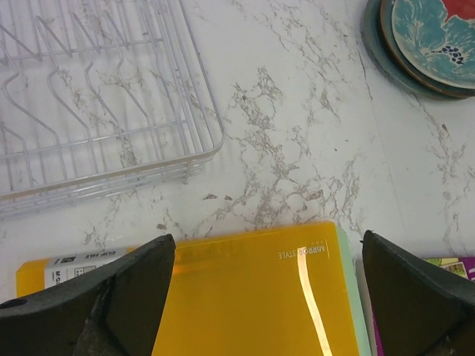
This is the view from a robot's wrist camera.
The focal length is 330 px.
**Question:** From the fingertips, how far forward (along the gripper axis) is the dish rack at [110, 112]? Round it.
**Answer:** 0.23 meters.

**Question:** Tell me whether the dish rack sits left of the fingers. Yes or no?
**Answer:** yes

